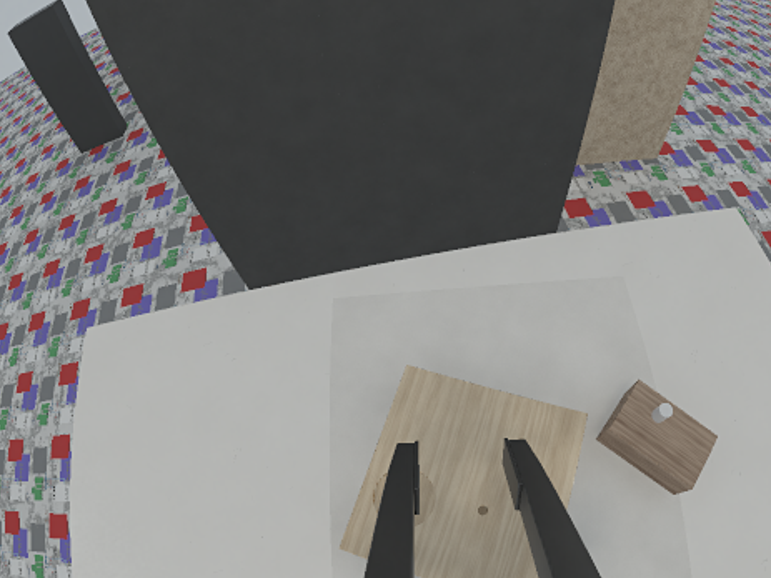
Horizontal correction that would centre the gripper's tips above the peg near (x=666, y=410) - 0.134 m
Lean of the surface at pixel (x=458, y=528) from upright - 90°
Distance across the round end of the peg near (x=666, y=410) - 0.010 m
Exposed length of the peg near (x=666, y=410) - 0.012 m
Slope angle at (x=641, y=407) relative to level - 0°
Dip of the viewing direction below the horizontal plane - 57°
